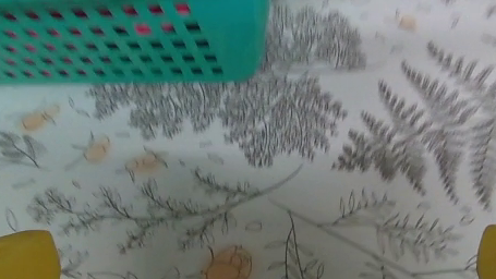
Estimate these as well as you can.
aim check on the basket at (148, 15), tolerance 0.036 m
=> no
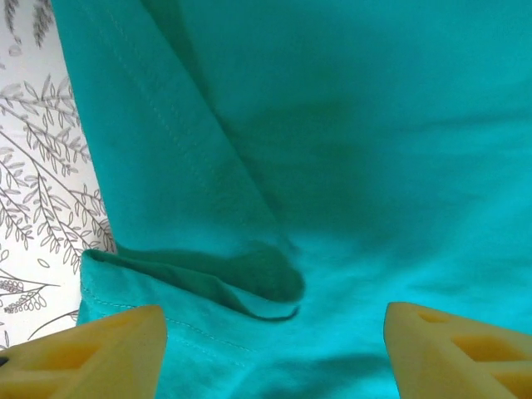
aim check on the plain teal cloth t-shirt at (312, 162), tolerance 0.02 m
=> no
